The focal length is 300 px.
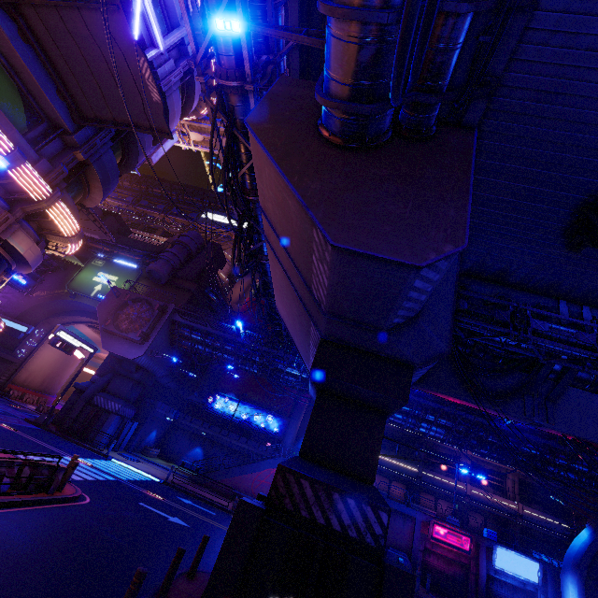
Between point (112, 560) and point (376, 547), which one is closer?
point (376, 547)

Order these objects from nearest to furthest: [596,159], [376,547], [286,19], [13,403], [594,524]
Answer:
[376,547]
[596,159]
[286,19]
[594,524]
[13,403]

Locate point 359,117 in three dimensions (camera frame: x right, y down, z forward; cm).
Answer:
(136, -410, 674)

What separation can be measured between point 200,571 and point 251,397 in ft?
118

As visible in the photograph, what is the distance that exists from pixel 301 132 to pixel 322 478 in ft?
29.2

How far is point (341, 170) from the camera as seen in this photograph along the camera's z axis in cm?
687

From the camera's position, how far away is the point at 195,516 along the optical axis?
675 inches

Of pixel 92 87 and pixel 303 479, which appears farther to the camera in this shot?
pixel 92 87

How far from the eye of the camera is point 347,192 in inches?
255

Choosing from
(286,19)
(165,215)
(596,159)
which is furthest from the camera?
(165,215)

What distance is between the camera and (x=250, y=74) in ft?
33.1

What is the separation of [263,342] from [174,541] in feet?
48.7

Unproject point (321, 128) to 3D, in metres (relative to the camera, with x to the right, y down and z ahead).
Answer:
(0.58, -4.30, 7.54)

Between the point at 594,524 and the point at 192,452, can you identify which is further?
the point at 192,452

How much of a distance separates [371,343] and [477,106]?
6.55 m

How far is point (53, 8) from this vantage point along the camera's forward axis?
30.0 ft

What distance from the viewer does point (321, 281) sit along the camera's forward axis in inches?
290

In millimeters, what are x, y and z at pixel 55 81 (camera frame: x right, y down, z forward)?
(-8878, -7924, 10906)

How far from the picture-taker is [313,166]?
6.96 m

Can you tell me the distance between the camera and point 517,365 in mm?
13055

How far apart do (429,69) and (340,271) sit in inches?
183

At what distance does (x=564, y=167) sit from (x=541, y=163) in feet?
1.88

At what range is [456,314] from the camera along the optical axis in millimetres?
10422
